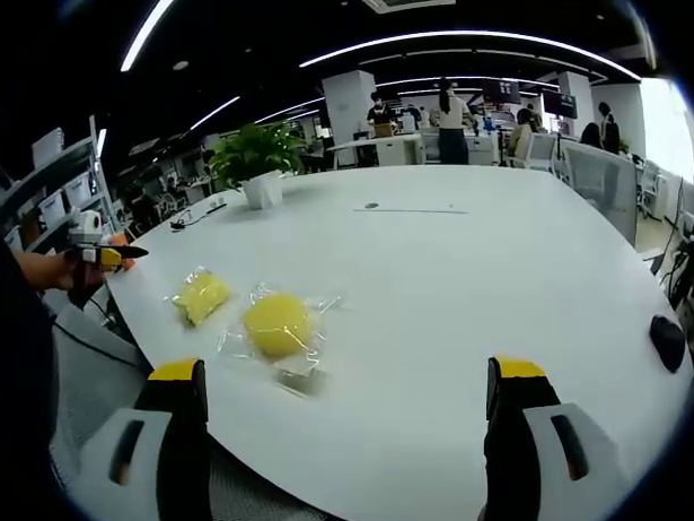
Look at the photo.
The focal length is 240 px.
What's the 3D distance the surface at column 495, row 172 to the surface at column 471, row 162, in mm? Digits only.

2193

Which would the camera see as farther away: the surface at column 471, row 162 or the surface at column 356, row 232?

surface at column 471, row 162

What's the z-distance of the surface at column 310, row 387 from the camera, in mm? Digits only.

215

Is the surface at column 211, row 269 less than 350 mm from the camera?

no

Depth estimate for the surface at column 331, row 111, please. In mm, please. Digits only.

4972

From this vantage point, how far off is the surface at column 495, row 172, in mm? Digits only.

764

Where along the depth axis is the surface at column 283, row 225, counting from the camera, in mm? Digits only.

630

